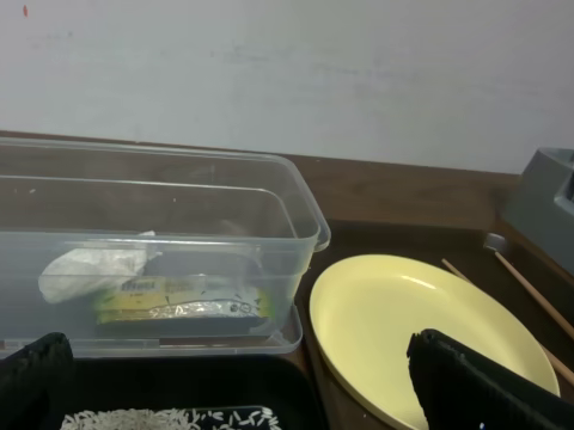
After a 10 cm push forward along its pointing axis, is the end effector still shy of the yellow plate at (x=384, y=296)? True or false? -> True.
The yellow plate left of the gripper? True or false? -> False.
